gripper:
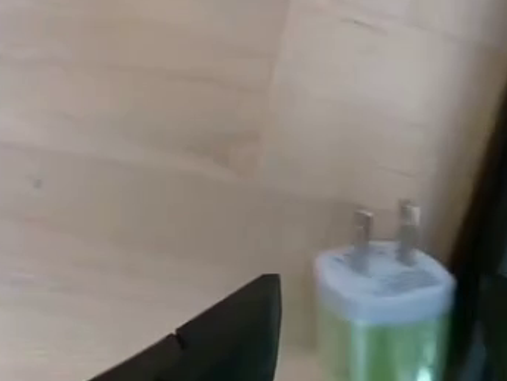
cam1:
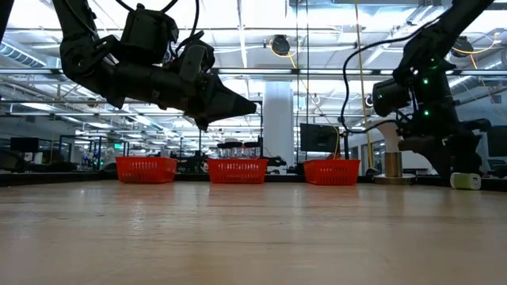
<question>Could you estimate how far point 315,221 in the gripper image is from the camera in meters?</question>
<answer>about 0.120 metres</answer>
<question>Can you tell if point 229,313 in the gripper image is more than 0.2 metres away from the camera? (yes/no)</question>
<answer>no</answer>
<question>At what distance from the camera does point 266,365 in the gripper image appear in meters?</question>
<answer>about 0.092 metres</answer>
